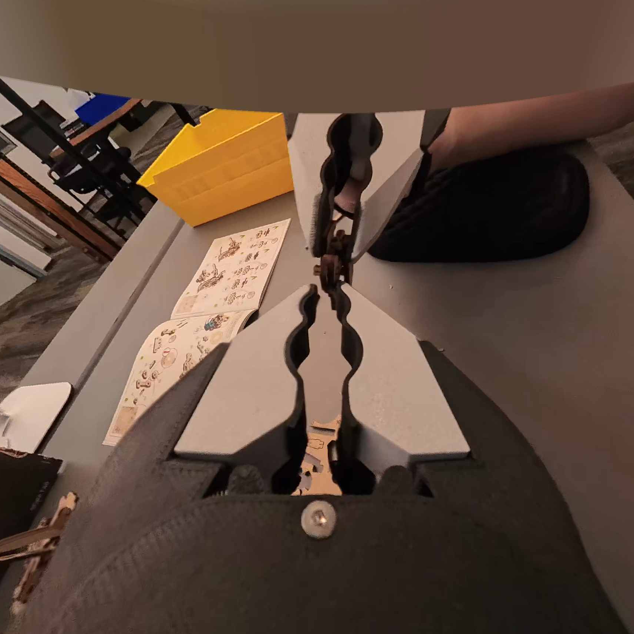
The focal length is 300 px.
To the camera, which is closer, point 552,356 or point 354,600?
point 354,600

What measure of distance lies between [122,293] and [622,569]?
61.0 cm

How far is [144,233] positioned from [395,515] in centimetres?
72.5

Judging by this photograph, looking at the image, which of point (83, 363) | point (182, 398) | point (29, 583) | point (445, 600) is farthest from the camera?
point (83, 363)

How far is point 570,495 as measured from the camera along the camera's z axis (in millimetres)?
142

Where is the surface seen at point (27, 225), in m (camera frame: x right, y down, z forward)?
(-3.547, -1.144, 3.811)

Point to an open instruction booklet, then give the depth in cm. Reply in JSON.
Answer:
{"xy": [219, 291], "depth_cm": 37.8}

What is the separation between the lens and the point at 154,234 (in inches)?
24.01

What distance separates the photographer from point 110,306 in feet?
1.637

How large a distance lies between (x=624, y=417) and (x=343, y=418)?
17.2 cm

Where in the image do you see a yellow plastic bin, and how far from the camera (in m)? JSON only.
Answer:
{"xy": [223, 176], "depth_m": 0.441}

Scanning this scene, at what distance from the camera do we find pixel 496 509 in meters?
0.054

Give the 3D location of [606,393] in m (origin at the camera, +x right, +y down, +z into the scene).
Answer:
(0.159, 0.041, 0.157)

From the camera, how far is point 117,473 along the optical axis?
2.49 inches

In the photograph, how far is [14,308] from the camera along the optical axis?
3.298 metres

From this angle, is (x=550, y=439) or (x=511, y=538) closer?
(x=511, y=538)

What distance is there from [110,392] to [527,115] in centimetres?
50.1

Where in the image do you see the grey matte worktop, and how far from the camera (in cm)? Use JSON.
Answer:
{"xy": [512, 341], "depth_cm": 19.4}

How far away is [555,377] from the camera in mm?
172

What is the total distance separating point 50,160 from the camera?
2.635m
